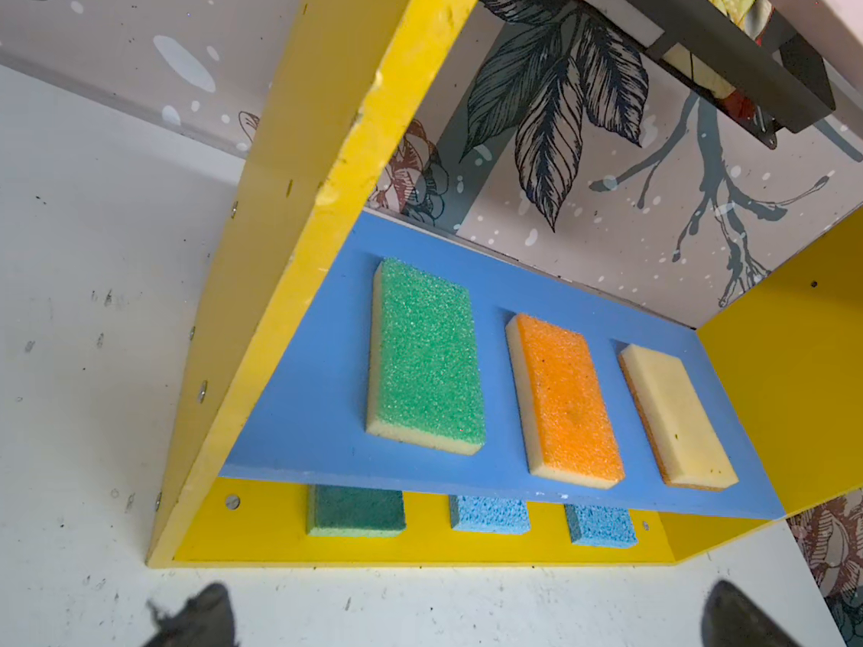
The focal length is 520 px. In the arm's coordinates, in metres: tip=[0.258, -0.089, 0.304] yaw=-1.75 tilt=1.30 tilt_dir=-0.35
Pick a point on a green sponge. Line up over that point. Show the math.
Green sponge: pixel (426, 398)
Going straight down, the gripper lands: below the picture
Gap right in the picture ≈ 0.058 m
Gap up in the picture ≈ 0.148 m
Picture right, in the arm's axes = (cos(yaw), sin(yaw)) = (cos(-1.75), sin(-1.75)) = (-0.178, -0.984)
Picture up, in the arm's axes = (-sin(yaw), cos(yaw)) = (0.984, -0.178)
Move = gap right × picture right + gap up × picture up = 0.058 × (-0.178, -0.984) + 0.148 × (0.984, -0.178) = (0.135, -0.083) m
Target = tip + move = (0.258, -0.089) + (0.135, -0.083) = (0.393, -0.172) m
Distance to move = √(0.135² + (-0.083)²) = 0.158 m
Lined up to begin with (within 0.02 m)? 0.158 ≥ 0.02, so no
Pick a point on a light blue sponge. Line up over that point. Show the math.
Light blue sponge: pixel (477, 515)
Going straight down, the gripper lands: below the picture
Gap right in the picture ≈ 0.181 m
Gap up in the picture ≈ 0.165 m
Picture right, in the arm's axes = (cos(yaw), sin(yaw)) = (cos(-1.75), sin(-1.75)) = (-0.178, -0.984)
Picture up, in the arm's axes = (-sin(yaw), cos(yaw)) = (0.984, -0.178)
Move = gap right × picture right + gap up × picture up = 0.181 × (-0.178, -0.984) + 0.165 × (0.984, -0.178) = (0.130, -0.207) m
Target = tip + move = (0.258, -0.089) + (0.130, -0.207) = (0.388, -0.296) m
Distance to move = √(0.130² + (-0.207)²) = 0.244 m
Lined up to begin with (within 0.02 m)? 0.244 ≥ 0.02, so no
